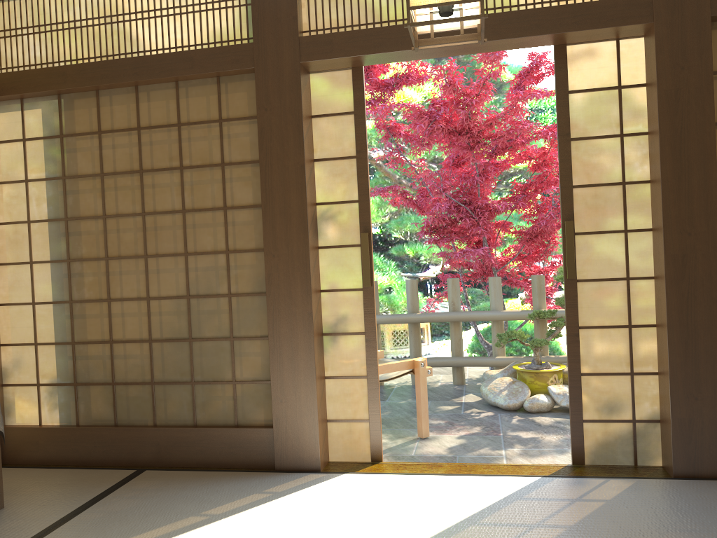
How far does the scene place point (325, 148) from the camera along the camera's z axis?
355 cm

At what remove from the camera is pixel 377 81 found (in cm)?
664

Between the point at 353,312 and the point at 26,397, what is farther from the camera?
the point at 26,397

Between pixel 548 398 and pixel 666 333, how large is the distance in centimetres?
188

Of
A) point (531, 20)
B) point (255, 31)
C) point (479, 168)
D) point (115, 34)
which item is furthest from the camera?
point (479, 168)

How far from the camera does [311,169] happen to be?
348 centimetres

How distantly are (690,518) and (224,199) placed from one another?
275 cm

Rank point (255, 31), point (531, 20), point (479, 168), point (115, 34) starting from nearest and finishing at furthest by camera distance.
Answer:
point (531, 20)
point (255, 31)
point (115, 34)
point (479, 168)

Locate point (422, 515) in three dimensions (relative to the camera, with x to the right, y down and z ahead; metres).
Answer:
(0.28, 1.09, 2.74)

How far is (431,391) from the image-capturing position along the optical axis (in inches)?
225

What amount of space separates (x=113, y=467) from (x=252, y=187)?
6.04 ft

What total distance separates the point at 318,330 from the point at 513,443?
157 cm

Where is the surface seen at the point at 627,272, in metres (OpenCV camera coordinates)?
(1.41, 0.02, 3.25)

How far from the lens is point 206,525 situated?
2.75 m

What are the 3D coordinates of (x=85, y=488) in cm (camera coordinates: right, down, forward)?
(-145, 116, 329)

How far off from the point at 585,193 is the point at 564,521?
164cm

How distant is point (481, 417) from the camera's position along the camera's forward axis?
475 centimetres

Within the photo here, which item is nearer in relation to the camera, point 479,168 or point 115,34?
point 115,34

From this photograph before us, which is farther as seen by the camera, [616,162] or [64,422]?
[64,422]

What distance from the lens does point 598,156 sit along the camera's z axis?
3270 mm

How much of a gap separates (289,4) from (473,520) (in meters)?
2.74

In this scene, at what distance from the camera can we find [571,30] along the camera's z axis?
10.1ft

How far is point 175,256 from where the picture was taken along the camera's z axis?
142 inches
